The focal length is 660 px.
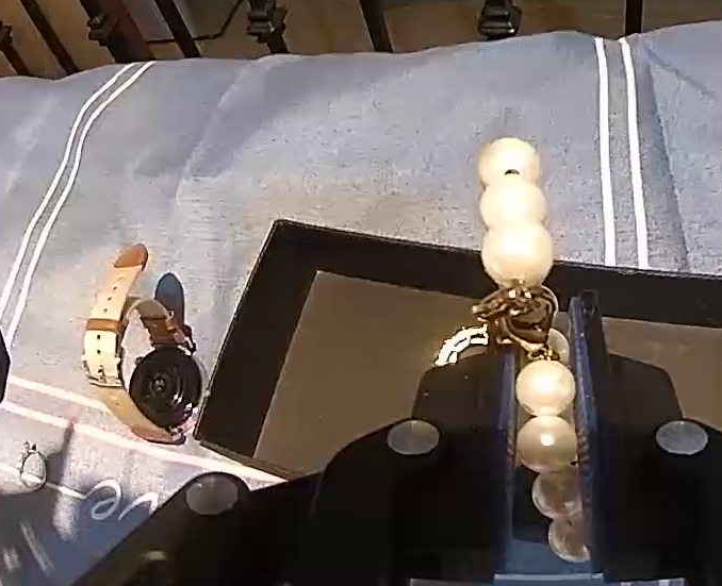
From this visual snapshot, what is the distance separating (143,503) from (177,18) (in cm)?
50.8

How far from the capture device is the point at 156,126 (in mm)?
356

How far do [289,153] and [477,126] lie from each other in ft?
0.305

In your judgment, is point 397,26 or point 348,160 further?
point 397,26

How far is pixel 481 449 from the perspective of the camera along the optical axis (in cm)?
7.9

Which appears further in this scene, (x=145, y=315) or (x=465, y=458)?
(x=145, y=315)

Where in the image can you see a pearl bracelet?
(515, 218)

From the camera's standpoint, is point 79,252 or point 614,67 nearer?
point 614,67

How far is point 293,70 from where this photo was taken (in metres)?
0.356

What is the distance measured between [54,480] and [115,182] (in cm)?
16.0

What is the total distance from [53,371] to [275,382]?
0.123 metres

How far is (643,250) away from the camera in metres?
0.245

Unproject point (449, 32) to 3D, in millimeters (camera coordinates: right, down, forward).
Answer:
(140, -432, 1023)

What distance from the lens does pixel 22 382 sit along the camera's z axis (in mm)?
305

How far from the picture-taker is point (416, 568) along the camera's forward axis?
0.070 m

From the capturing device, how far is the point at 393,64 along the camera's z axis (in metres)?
0.327

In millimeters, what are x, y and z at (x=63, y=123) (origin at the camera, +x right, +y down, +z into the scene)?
(-196, -94, 382)

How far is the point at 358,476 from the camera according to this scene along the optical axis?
0.244 ft
